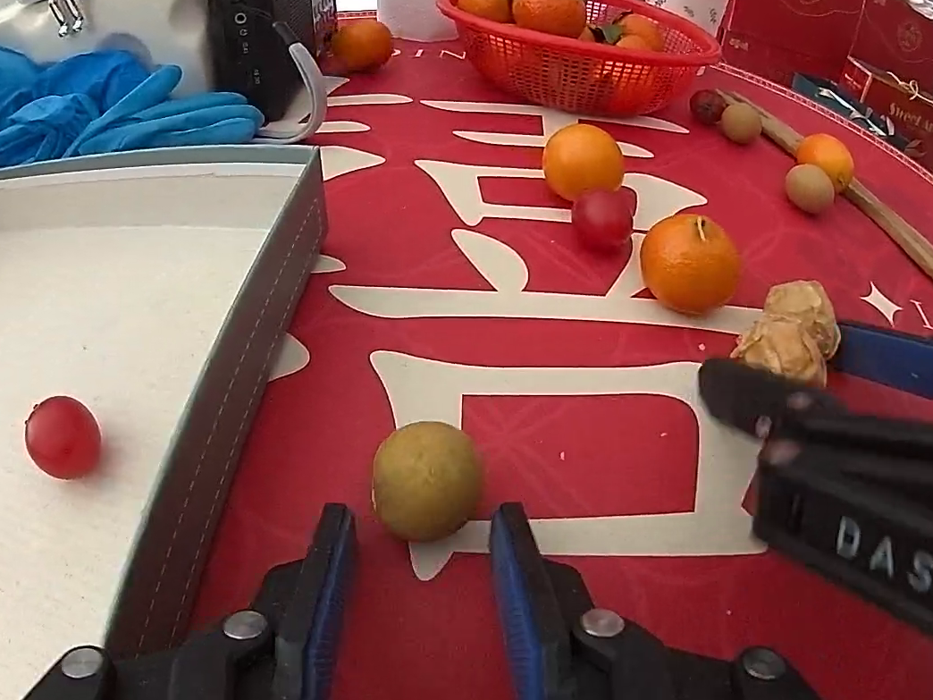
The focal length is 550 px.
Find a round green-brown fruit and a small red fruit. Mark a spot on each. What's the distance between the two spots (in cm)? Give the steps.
Round green-brown fruit: at (427, 481), depth ≈ 11.2 cm
Small red fruit: at (63, 436), depth ≈ 12.1 cm
Difference in the image plane ≈ 9.4 cm
Depth difference = 12.1 − 11.2 = 0.9 cm
Straight-line distance = √(difference in the image plane² + depth difference²) = √(9.4² + 0.9²) = 9.4 cm
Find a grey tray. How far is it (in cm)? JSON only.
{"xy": [273, 274], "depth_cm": 14.4}
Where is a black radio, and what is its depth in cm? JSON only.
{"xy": [269, 28], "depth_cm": 21.8}
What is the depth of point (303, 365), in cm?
16.2
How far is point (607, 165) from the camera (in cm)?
19.1
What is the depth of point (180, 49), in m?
0.220
